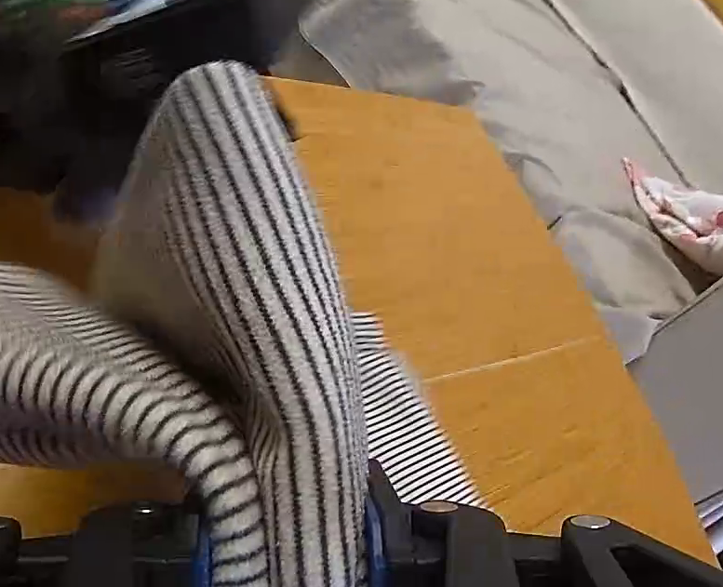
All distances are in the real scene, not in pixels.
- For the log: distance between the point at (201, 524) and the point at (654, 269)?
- ~92.4 cm
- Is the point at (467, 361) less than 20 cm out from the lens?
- No
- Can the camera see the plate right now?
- No
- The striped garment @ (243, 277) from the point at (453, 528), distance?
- ~4.7 cm
